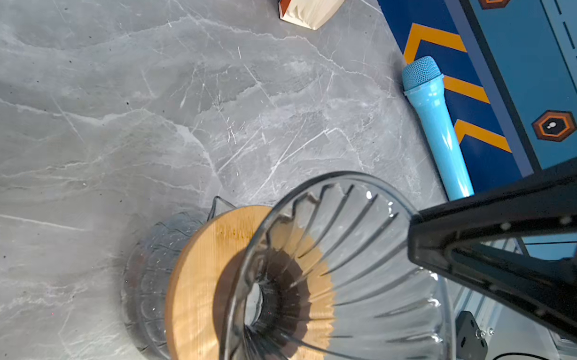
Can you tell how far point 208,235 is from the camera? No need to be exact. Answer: Approximately 15 centimetres.
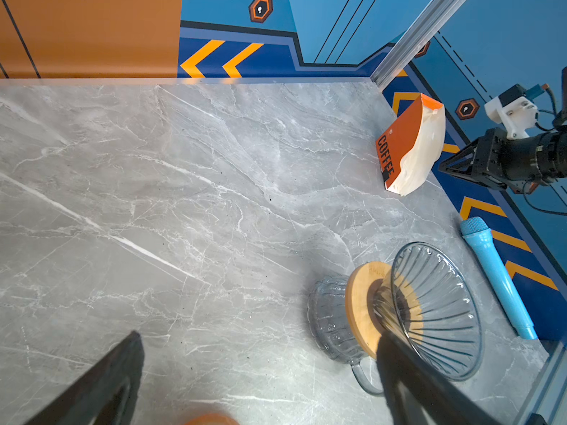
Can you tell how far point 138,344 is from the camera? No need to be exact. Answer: Approximately 9 centimetres.
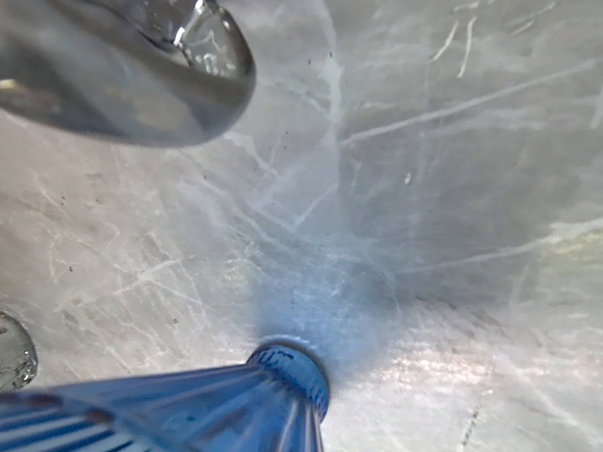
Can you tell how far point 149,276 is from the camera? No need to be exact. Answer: Approximately 15 centimetres.
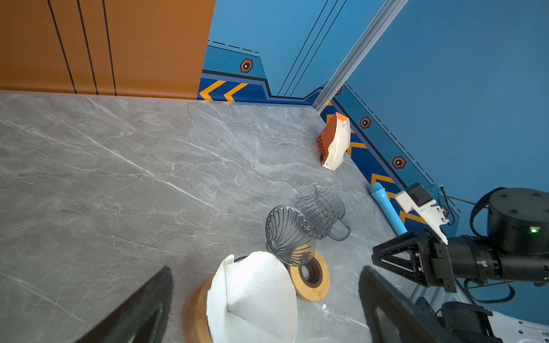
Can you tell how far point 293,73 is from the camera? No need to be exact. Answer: Approximately 73 centimetres.
